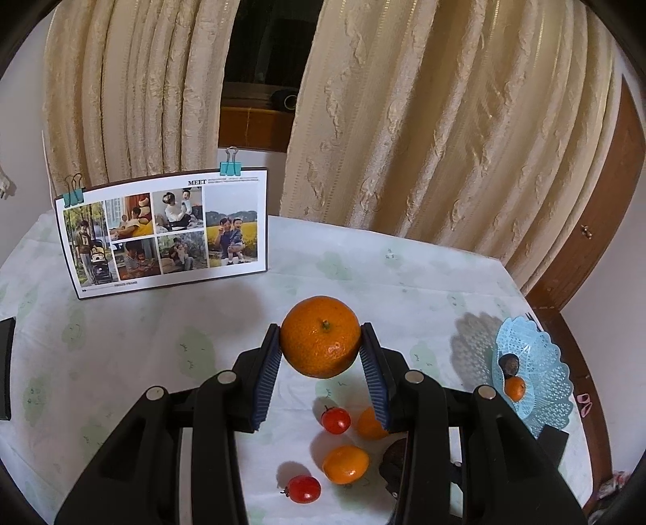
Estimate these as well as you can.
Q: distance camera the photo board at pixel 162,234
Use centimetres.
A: Roughly 25.6 centimeters from the viewpoint.
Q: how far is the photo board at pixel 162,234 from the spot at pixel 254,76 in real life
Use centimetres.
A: About 61.2 centimeters apart.
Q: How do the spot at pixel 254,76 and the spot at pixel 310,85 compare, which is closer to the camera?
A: The spot at pixel 310,85 is closer to the camera.
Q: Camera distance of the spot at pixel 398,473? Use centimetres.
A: Its depth is about 15.4 centimeters.
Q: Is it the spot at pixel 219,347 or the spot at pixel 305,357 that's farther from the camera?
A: The spot at pixel 219,347 is more distant.
